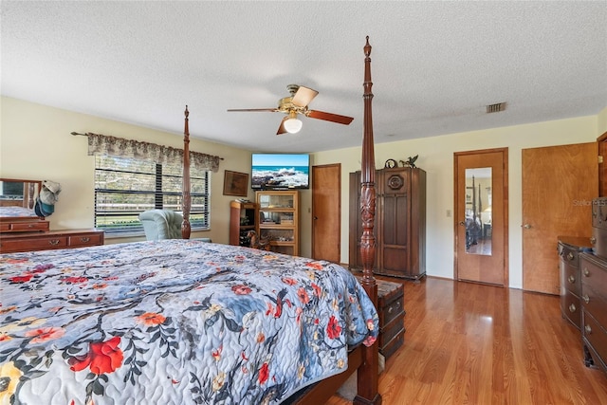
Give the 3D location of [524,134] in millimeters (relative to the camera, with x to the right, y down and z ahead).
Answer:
(2923, -905, 3654)

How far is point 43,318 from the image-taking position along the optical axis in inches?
29.3

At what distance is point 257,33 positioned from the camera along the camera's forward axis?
5.87 ft

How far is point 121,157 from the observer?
3695mm

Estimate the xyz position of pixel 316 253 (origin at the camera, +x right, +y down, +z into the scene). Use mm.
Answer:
(260, 1039, 5594)

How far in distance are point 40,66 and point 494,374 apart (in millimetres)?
4089

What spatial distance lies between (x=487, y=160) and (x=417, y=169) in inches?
37.2

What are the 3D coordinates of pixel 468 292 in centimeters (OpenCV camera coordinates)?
(212, 116, 355)

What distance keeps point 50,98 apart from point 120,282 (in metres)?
2.92

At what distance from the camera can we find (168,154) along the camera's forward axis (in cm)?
413

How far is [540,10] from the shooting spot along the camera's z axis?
157 centimetres

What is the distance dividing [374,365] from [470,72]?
7.66 feet

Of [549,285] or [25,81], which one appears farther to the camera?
[549,285]

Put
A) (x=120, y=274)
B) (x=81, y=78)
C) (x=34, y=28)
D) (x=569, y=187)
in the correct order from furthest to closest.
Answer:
(x=569, y=187)
(x=81, y=78)
(x=34, y=28)
(x=120, y=274)

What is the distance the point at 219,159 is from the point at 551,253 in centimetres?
501

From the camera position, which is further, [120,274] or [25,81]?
[25,81]

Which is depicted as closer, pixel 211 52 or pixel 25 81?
pixel 211 52

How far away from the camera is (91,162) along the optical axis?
11.3ft

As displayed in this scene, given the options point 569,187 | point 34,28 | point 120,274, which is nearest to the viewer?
point 120,274

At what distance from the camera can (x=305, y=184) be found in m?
5.36

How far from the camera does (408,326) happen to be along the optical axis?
2.59 meters

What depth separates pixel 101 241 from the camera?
3.10 m

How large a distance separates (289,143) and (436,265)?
3152 millimetres
